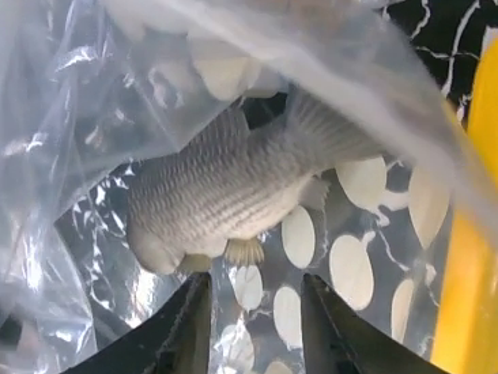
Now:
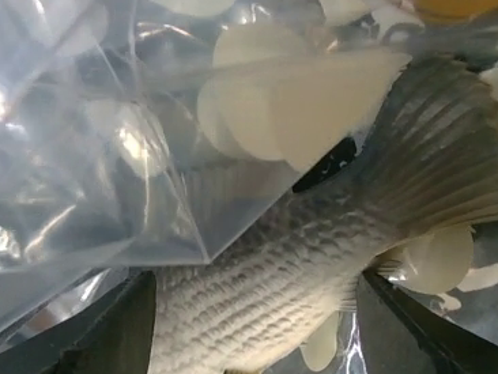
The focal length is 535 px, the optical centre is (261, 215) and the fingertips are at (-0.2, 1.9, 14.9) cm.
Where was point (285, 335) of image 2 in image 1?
[263, 219]
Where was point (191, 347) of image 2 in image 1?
[201, 225]
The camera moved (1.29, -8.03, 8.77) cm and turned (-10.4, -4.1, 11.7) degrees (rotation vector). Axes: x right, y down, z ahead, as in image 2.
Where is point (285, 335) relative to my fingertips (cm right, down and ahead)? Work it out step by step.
Same point in image 1: (263, 219)
Lens distortion: small
Without the rotation = (263, 219) rotated by (10.4, 4.1, -11.7) degrees = (292, 117)
Disparity in y = 117 - 335 = -218 px
Pixels from centre = 117 - 215 = -98 px
Depth = (focal length · move down - pixels from centre · move ahead) / disparity = (535 · (-8.03) - (-98) · 8.77) / (-218) = (-4296.05 - (-859.46)) / (-218) = -3436.59 / (-218) = 15.8 cm
Right of the camera = (x - centre x) · depth / focal length = (285 - 261) · 15.8 / 535 = 0.7 cm
Down from the camera = (y - centre y) · depth / focal length = (335 - 215) · 15.8 / 535 = 3.5 cm
From the fingertips = (right, down, depth) - fingertips = (0.7, 3.5, 15.8) - (-0.2, 1.9, 14.9) = (0.9, 1.6, 0.9) cm
Would the fingertips close on that exact spot? maybe
